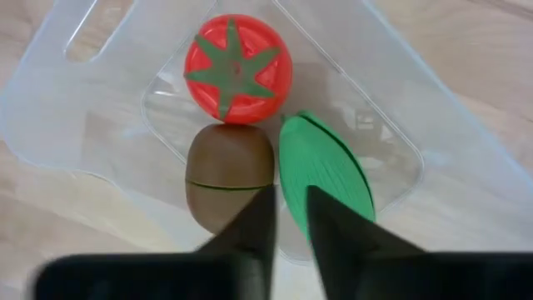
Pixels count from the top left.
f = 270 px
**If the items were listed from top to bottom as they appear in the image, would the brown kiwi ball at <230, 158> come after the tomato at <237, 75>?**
yes

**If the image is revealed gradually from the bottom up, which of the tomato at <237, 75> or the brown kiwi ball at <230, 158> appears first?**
the brown kiwi ball

